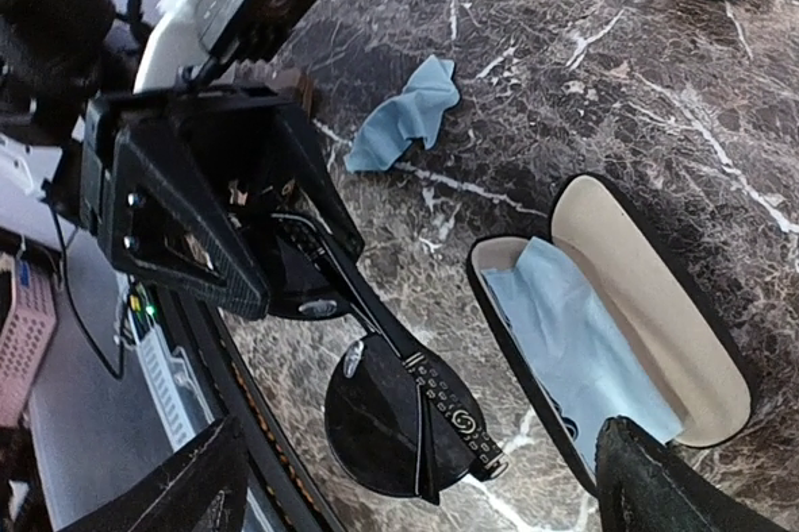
[request] Say whether the arm needs to shift left or right to align with the blue cloth at 407,118.
[reply] left
[request] Say whether the arm needs to shift left or right to align with the case at 690,355.
[reply] right
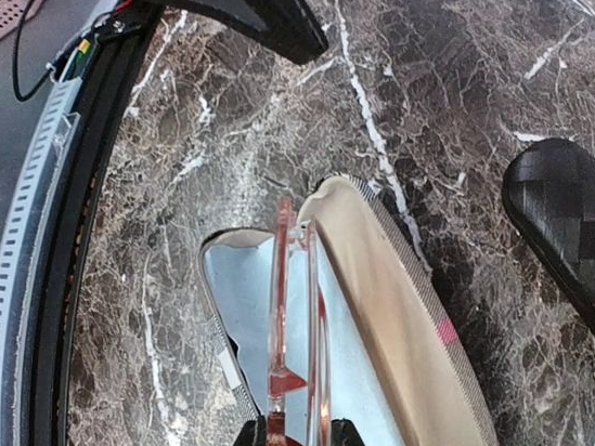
[request] Say whether the arm needs to shift left or right to align with the black case at 581,224.
[reply] right
[request] Say whether the arm needs to shift left or right to align with the oblong case at 427,379.
[reply] right
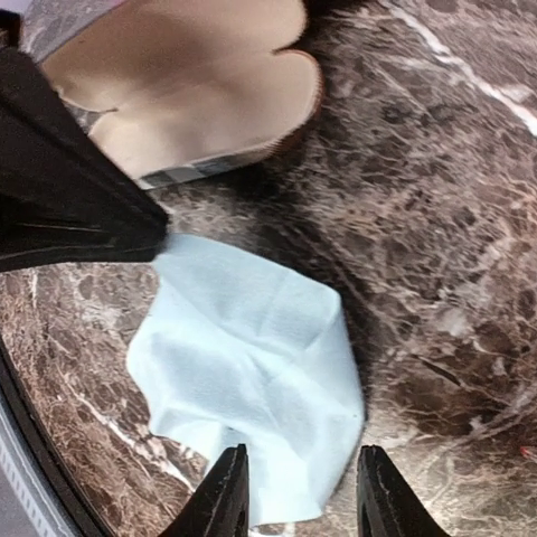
[request] Say whether the arm needs to shift left or right to align with the cloth at 241,358.
[reply] left
